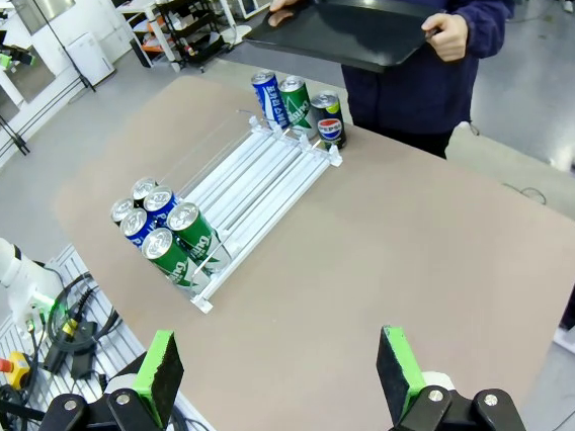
<question>Next, the distance between the surface at (51, 92) and the surface at (141, 263). I need it in cm.</question>
<answer>418.3 cm</answer>
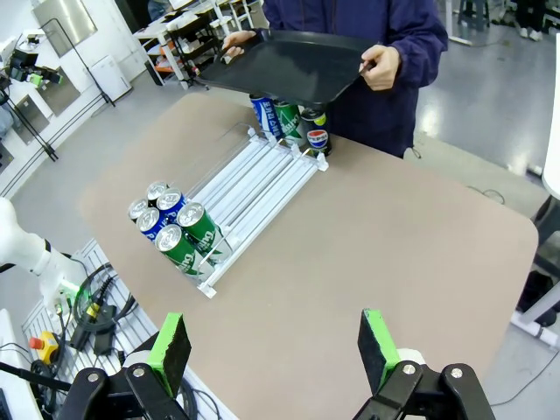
<question>Next, the distance between the surface at (476, 146) and the surface at (533, 279). I need it in cm.</question>
<answer>96.5 cm</answer>
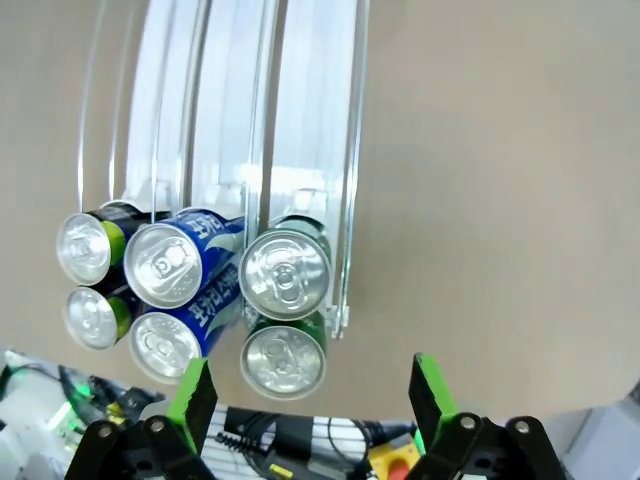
<question>Next, the distance between the surface at (563, 61) and the surface at (624, 180). I need it in cm.</question>
<answer>15.8 cm</answer>
